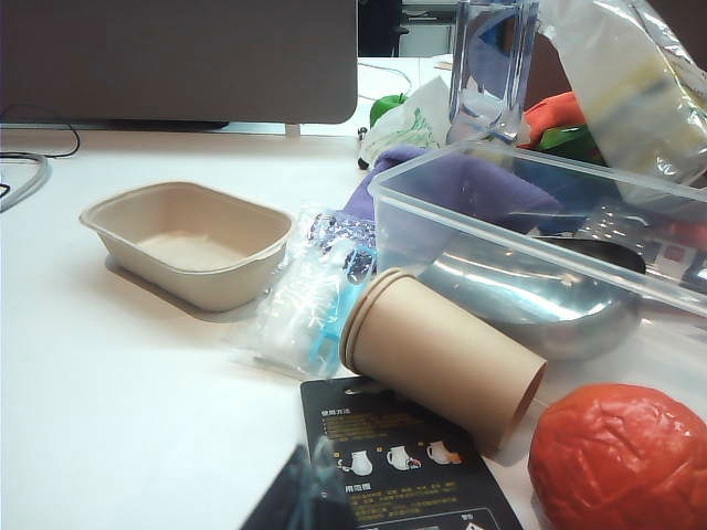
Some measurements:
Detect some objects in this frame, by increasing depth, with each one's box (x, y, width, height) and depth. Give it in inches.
1. red round fruit: [528, 384, 179, 146]; 7.8 in
2. black printed card: [300, 378, 223, 152]; 10.3 in
3. stainless steel bowl: [419, 236, 226, 124]; 10.6 in
4. brown paper cup: [340, 269, 206, 183]; 10.8 in
5. clear plastic container: [369, 141, 338, 277]; 11.1 in
6. clear plastic packet: [226, 209, 150, 170]; 12.9 in
7. clear plastic packet: [539, 0, 168, 211]; 14.8 in
8. purple cloth: [342, 146, 218, 87]; 16.7 in
9. beige paper bowl: [80, 182, 213, 129]; 18.5 in
10. black monitor: [0, 0, 357, 124]; 28.4 in

